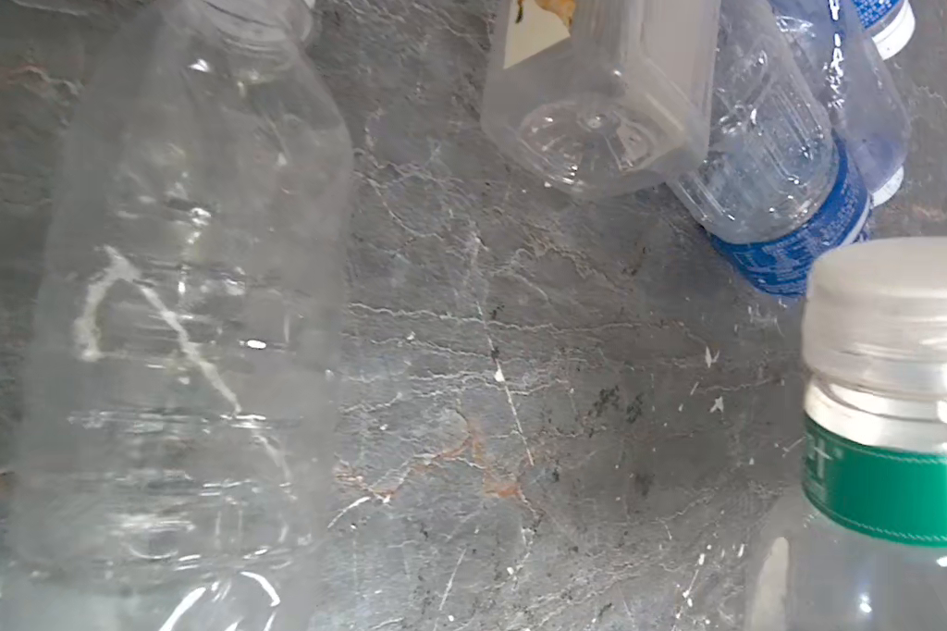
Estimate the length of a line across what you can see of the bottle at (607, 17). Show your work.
Real size ≈ 6.5 cm
Edges: (498, 7), (715, 27)
Size in the image = √((715 - 498)² + (27 - 7)²) = 218 px
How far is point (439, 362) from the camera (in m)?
0.204
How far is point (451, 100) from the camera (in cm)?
20.1
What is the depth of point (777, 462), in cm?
35.5
